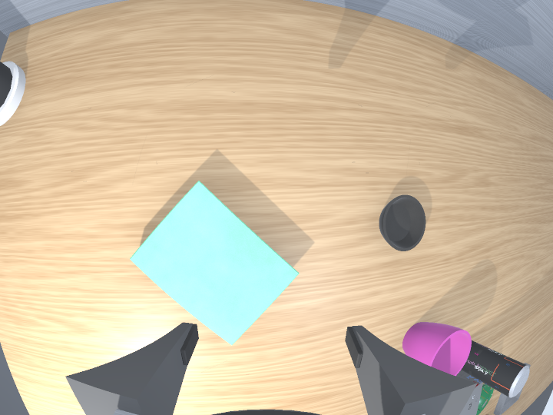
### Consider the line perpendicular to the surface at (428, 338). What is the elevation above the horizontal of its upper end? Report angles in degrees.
8 deg

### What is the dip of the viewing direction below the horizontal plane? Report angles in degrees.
78 deg

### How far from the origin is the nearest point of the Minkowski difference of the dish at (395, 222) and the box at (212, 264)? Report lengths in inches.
4.2 inches

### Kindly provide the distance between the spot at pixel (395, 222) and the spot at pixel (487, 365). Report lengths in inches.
10.9 inches

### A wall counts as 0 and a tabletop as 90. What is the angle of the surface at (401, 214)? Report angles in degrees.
90 deg

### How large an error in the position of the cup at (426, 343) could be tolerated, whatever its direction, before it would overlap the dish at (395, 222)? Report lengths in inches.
4.3 inches

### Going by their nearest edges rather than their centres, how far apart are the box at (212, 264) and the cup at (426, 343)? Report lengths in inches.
7.3 inches

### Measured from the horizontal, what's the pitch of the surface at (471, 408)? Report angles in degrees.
0 deg

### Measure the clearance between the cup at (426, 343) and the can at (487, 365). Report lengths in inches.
2.9 inches

